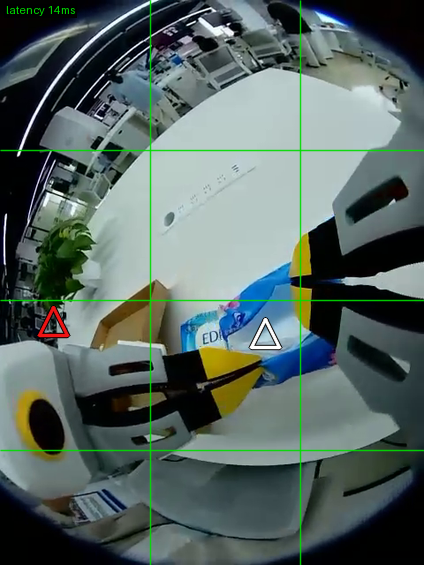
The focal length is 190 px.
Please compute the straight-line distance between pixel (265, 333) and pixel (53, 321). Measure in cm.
544.7 centimetres

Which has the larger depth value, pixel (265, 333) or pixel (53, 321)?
Pixel (53, 321)

